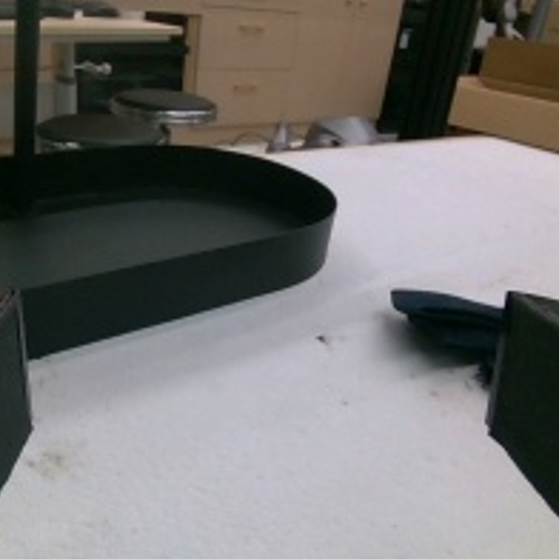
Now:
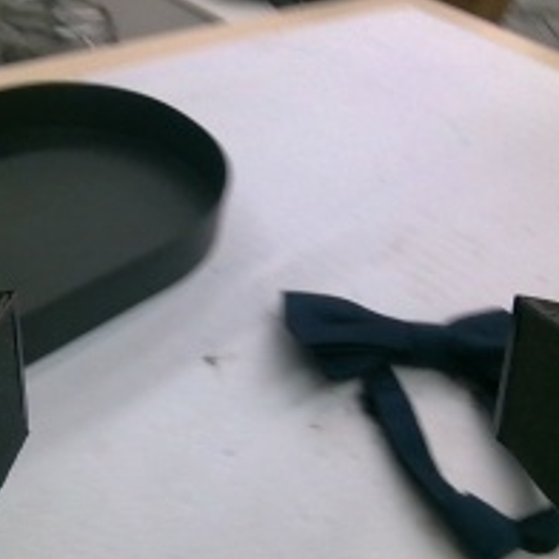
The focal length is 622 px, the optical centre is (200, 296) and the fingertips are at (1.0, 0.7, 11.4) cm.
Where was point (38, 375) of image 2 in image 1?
[156, 335]
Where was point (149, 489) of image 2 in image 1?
[264, 419]
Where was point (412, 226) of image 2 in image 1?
[517, 269]
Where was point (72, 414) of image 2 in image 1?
[187, 363]
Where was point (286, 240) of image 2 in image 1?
[392, 269]
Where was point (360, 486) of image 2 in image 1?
[482, 442]
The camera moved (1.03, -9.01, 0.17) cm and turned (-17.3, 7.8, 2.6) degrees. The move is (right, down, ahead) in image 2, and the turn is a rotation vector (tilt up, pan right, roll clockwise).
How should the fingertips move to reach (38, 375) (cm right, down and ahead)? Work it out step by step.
In image 1: (156, 335)
Lens distortion: small
Corrected for the turn = (156, 335) rotated by (17.3, -7.8, -2.6) degrees = (64, 147)
Shift in y = 147 - 375 = -228 px
Pixels from centre = 147 - 296 = -149 px
Depth = (focal length × move down - pixels from centre × move ahead) / shift = (622 × (-9.01) - (-149) × 0.17) / (-228) = (-5604.22 - (-25.33)) / (-228) = -5578.89 / (-228) = 24.5 cm
Right of the camera = (x - centre x) × depth / focal length = (38 - 200) × 24.5 / 622 = -6.4 cm
Down from the camera = (y - centre y) × depth / focal length = (375 - 296) × 24.5 / 622 = 3.1 cm
Offset = (right, down, depth) - fingertips = (-6.4, 3.1, 24.5) - (1.0, 0.7, 11.4) = (-7.4, 2.4, 13.1) cm
Between the fingers? no
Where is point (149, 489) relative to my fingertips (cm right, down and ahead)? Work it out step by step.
In image 1: (264, 419)
Lens distortion: small
Corrected for the turn = (264, 419) rotated by (17.3, -7.8, -2.6) degrees = (179, 228)
Shift in y = 228 - 489 = -261 px
Pixels from centre = 228 - 296 = -68 px
Depth = (focal length × move down - pixels from centre × move ahead) / shift = (622 × (-9.01) - (-68) × 0.17) / (-261) = (-5604.22 - (-11.56)) / (-261) = -5592.66 / (-261) = 21.4 cm
Right of the camera = (x - centre x) × depth / focal length = (149 - 200) × 21.4 / 622 = -1.8 cm
Down from the camera = (y - centre y) × depth / focal length = (489 - 296) × 21.4 / 622 = 6.6 cm
Offset = (right, down, depth) - fingertips = (-1.8, 6.6, 21.4) - (1.0, 0.7, 11.4) = (-2.8, 5.9, 10.0) cm
Between the fingers? no
